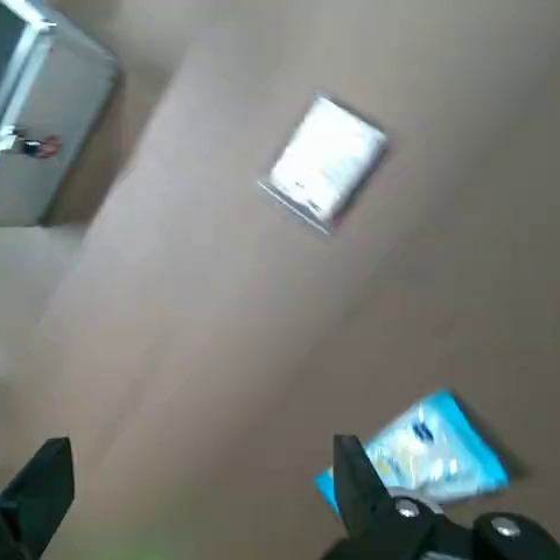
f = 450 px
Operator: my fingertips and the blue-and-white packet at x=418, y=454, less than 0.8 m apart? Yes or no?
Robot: Yes
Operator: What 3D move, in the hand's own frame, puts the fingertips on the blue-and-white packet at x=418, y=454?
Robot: Right 0.196 m, then down 0.153 m, then forward 0.283 m
